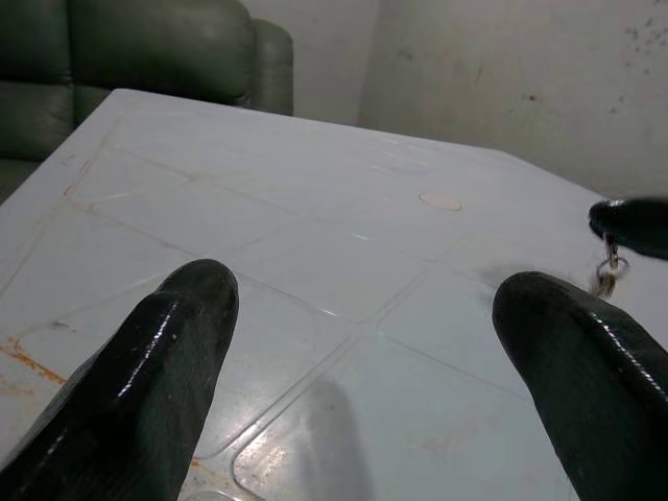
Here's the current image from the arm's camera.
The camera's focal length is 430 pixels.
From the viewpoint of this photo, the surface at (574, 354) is 7 centimeters away.
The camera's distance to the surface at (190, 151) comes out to 47 centimeters.
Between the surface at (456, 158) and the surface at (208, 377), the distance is 73 centimeters.
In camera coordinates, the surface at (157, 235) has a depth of 29 centimeters.
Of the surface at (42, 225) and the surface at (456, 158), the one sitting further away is the surface at (456, 158).
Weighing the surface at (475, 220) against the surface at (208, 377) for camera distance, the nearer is the surface at (208, 377).
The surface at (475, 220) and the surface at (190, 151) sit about 32 centimeters from each other.
